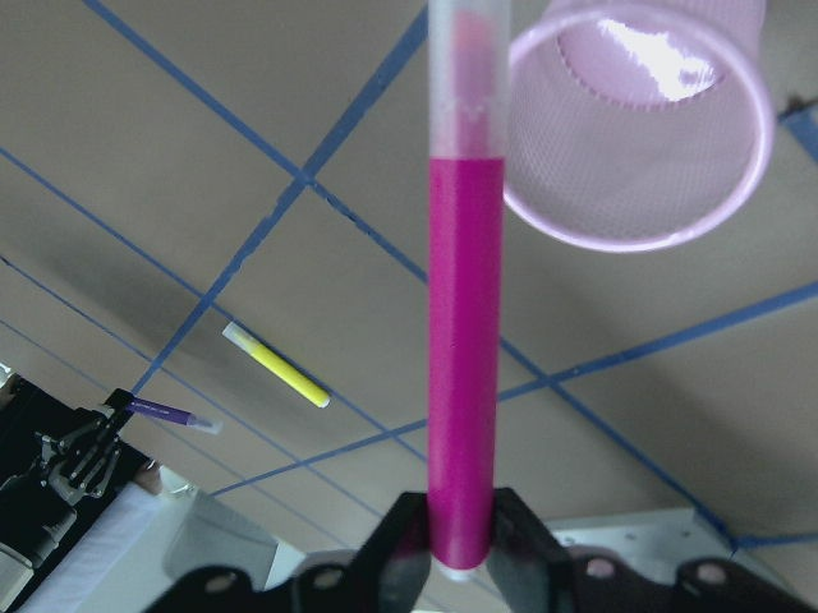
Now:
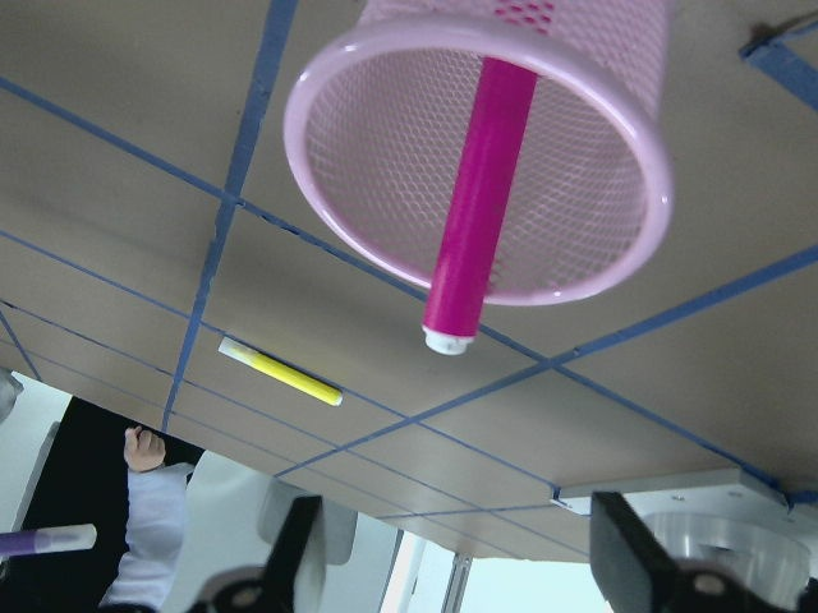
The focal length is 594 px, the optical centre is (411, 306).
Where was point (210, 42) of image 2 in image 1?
[350, 34]
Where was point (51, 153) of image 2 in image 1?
[142, 109]
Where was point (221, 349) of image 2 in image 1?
[225, 333]
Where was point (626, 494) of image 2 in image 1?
[581, 530]
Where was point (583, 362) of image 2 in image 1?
[579, 382]
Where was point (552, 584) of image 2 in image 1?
out of view
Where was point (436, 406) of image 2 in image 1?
[421, 420]
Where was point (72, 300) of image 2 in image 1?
[79, 264]
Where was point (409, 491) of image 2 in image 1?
[355, 520]
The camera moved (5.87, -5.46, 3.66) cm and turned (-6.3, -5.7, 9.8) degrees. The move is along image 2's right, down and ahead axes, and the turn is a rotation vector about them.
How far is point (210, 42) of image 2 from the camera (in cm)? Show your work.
Match in image 1: (350, 34)
Lens distortion: small
Without the rotation = (350, 34) rotated by (6.3, 5.7, -9.8) degrees = (354, -36)
Disparity in x = 354 − 210 = 144 px
Pixels from centre = 354 − 411 = -57 px
Depth = (focal length × move right − pixels from centre × move ahead) ÷ disparity = (594 × 5.87 − (-57) × 3.66) ÷ 144 = (3486.78 − (-208.62)) ÷ 144 = 3695.4 ÷ 144 = 25.7 cm
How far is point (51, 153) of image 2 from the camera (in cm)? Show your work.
Match in image 1: (142, 109)
Lens distortion: small
Without the rotation = (142, 109) rotated by (6.3, 5.7, -9.8) degrees = (167, 88)
Disparity in x = 167 − 51 = 116 px
Pixels from centre = 167 − 411 = -244 px
Depth = (focal length × move right − pixels from centre × move ahead) ÷ disparity = (594 × 5.87 − (-244) × 3.66) ÷ 116 = (3486.78 − (-893.04)) ÷ 116 = 4379.82 ÷ 116 = 37.8 cm
